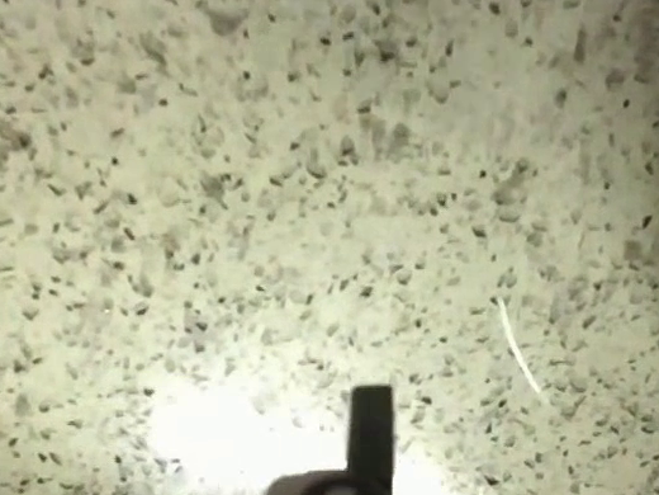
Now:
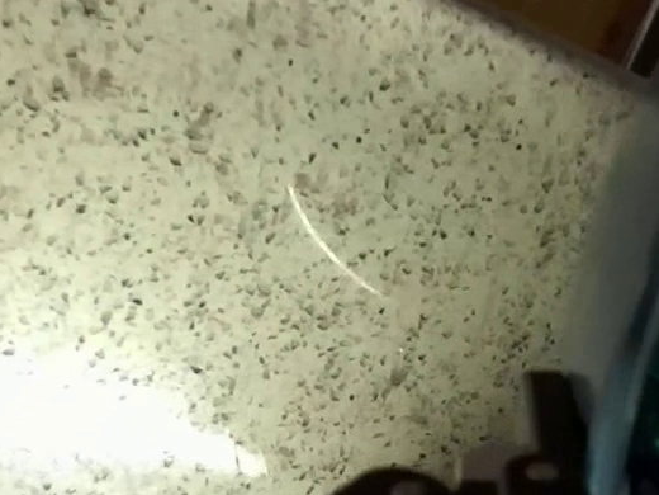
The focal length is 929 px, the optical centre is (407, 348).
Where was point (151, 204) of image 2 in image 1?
[448, 285]
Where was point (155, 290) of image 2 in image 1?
[448, 386]
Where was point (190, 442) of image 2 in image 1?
out of view
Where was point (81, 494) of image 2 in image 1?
out of view
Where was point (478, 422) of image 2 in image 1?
out of view
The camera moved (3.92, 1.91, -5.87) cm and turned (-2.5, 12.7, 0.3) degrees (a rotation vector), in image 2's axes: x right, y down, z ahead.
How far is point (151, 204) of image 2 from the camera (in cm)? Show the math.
Match in image 1: (448, 285)
Lens distortion: small
Without the rotation = (448, 285) rotated by (2.5, -12.7, -0.3) degrees = (240, 243)
Shift in x = 240 − 151 = 89 px
Pixels from centre = 240 − 407 = -167 px
Depth = (focal length × move right − pixels from centre × move ahead) ÷ shift = (929 × 3.92 − (-167) × (-5.87)) ÷ 89 = (3641.68 − 980.29) ÷ 89 = 2661.39 ÷ 89 = 29.9 cm
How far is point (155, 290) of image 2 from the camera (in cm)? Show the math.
Match in image 1: (448, 386)
Lens distortion: small
Without the rotation = (448, 386) rotated by (2.5, -12.7, -0.3) degrees = (240, 346)
Shift in x = 240 − 155 = 85 px
Pixels from centre = 240 − 407 = -167 px
Depth = (focal length × move right − pixels from centre × move ahead) ÷ shift = (929 × 3.92 − (-167) × (-5.87)) ÷ 85 = (3641.68 − 980.29) ÷ 85 = 2661.39 ÷ 85 = 31.3 cm
